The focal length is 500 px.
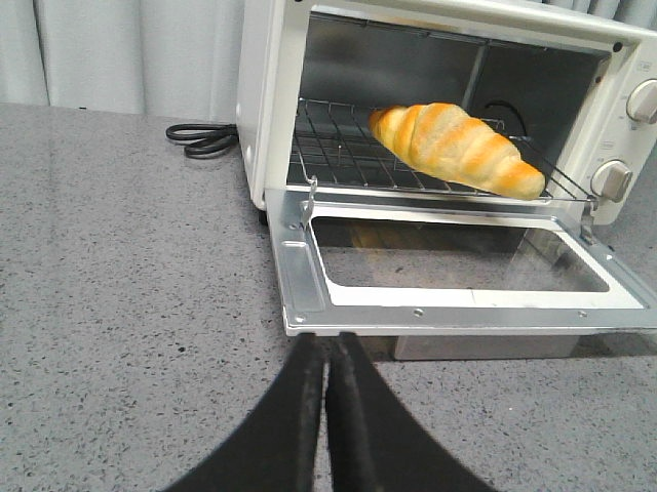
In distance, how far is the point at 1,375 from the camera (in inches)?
10.38

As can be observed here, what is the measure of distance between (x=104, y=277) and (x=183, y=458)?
0.154 metres

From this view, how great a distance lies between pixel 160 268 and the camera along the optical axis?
365 mm

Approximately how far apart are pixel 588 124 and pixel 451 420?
0.301m

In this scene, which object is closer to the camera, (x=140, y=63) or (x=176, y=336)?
(x=176, y=336)

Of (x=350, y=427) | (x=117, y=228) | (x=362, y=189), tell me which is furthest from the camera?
(x=362, y=189)

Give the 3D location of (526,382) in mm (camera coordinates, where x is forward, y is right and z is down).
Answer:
(324, 125, 100)

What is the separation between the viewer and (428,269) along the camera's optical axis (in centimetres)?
42.1

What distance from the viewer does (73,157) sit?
496 millimetres

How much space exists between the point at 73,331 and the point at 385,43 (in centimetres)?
46.8

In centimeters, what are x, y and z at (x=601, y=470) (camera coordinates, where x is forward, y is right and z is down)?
(27.4, 14.6, 13.2)

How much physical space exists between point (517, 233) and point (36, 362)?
1.286 ft

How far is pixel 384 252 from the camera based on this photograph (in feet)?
1.417

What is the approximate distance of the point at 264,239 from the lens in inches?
16.58

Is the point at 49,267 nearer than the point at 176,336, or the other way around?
the point at 176,336

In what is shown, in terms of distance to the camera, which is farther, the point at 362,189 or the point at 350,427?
the point at 362,189

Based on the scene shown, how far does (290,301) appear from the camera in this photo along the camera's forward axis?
29.6cm

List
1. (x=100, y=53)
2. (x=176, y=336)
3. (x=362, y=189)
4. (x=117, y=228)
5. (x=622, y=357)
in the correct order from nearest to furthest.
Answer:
(x=176, y=336) < (x=622, y=357) < (x=117, y=228) < (x=362, y=189) < (x=100, y=53)

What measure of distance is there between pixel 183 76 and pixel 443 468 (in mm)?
638

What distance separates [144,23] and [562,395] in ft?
1.889

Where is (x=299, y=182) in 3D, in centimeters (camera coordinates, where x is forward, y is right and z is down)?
(43.0, -2.5, -3.6)

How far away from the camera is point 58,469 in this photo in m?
0.226

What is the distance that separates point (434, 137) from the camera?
0.388 metres
